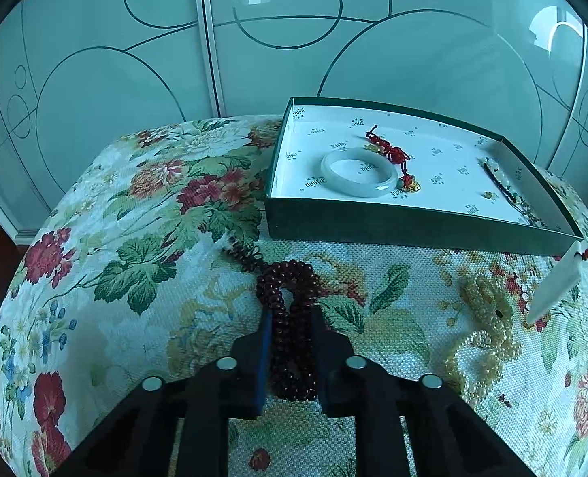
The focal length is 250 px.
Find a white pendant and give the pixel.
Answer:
(557, 283)

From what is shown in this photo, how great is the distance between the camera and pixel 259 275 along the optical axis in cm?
14.7

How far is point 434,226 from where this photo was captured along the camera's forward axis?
5.64 inches

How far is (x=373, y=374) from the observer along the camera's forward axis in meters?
0.07

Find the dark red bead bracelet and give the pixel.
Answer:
[289, 283]

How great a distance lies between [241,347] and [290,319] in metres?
0.04

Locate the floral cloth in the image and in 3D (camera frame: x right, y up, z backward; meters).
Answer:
(148, 267), at (-0.104, -0.019, -0.155)

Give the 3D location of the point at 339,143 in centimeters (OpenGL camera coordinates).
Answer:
(5.0, 10.6, -25.9)

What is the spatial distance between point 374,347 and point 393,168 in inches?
6.18

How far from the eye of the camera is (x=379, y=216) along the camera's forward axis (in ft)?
0.47

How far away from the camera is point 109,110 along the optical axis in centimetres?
34.0

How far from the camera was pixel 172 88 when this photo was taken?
33.0 cm

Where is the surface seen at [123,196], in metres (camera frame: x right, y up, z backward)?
(-0.180, 0.047, -0.215)

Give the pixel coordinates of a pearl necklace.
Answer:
[488, 319]

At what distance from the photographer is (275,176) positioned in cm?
17.3

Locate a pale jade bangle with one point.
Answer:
(358, 178)

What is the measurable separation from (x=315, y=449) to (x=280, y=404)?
0.03 meters

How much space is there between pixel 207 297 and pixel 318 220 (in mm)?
81

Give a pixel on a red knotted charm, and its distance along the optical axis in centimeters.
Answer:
(395, 154), 21.8 centimeters

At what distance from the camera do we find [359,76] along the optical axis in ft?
1.02

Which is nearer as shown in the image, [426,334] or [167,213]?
[426,334]

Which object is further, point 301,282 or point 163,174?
point 163,174
